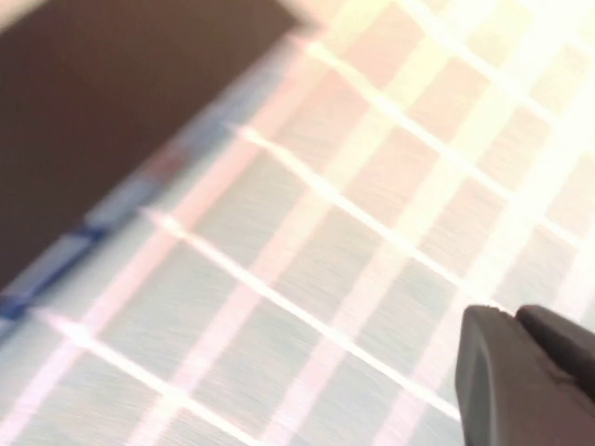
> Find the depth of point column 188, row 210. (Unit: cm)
Approx. 20.6 centimeters
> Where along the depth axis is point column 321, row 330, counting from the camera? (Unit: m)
Approx. 0.206 meters
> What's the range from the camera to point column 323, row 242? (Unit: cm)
Approx. 21.6 centimeters
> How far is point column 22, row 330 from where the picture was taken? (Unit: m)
Approx. 0.185 meters
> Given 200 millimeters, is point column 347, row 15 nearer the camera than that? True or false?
False
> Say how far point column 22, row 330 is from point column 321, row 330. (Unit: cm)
Approx. 10.1 centimeters
